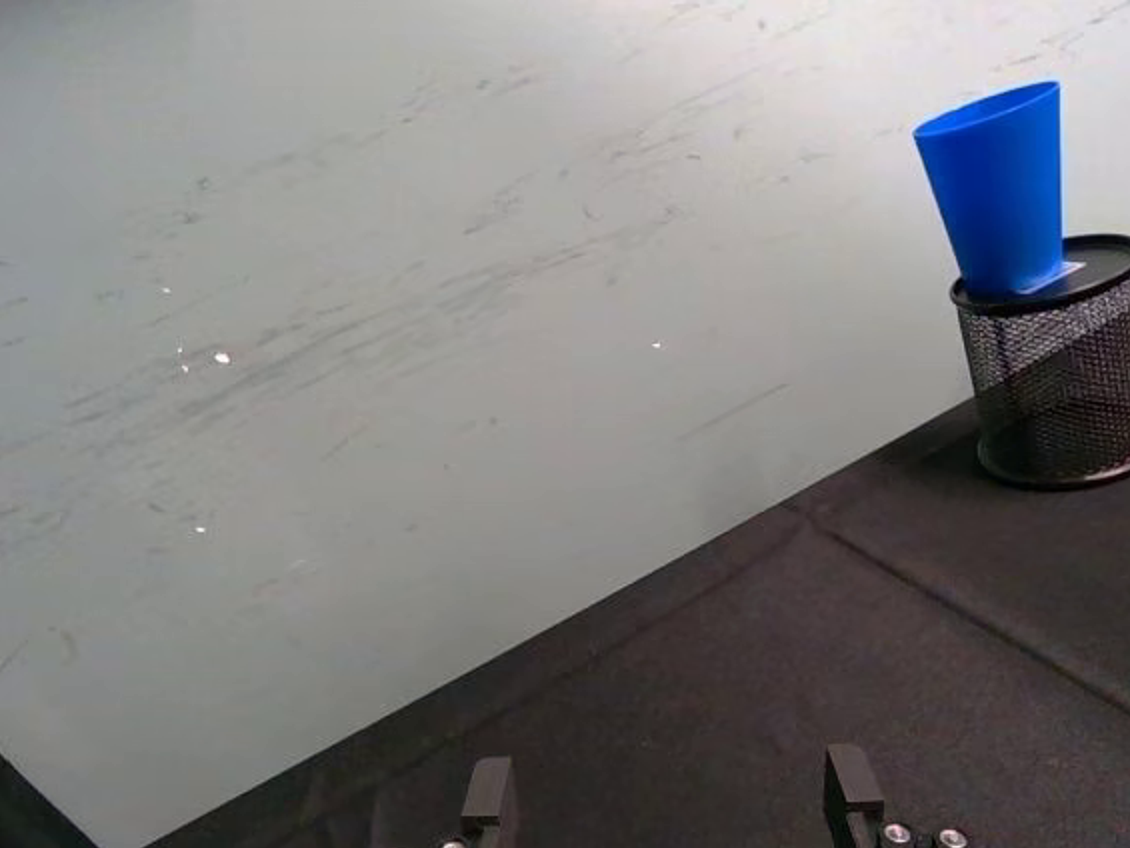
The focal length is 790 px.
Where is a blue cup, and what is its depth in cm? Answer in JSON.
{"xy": [989, 155], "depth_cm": 33.7}
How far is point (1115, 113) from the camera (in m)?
0.762
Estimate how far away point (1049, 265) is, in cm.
36.1
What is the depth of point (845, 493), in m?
0.446
